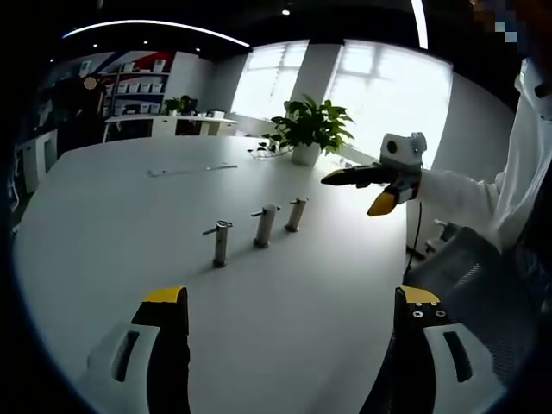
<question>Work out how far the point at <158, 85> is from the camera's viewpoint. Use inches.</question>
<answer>117.6 in or so.</answer>
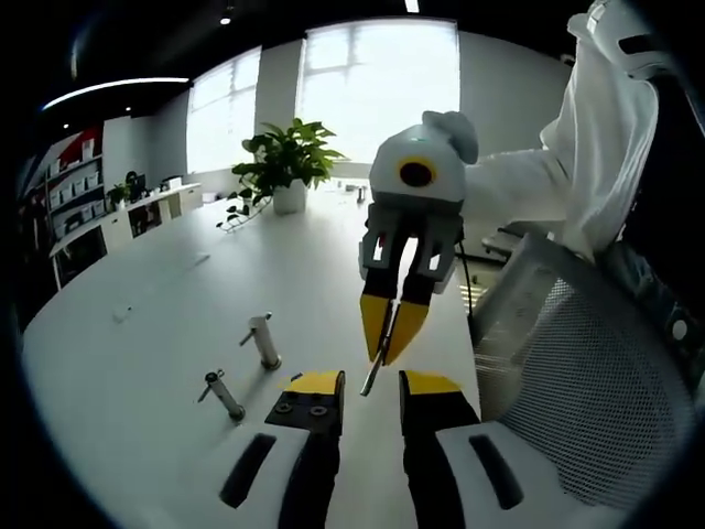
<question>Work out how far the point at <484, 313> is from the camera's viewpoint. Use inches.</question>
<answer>12.2 in or so.</answer>
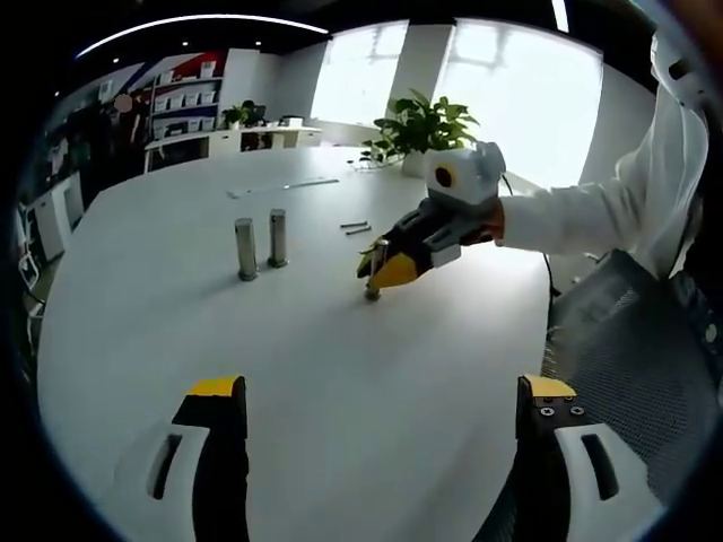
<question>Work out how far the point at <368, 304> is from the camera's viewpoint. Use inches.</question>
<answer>9.7 in or so.</answer>
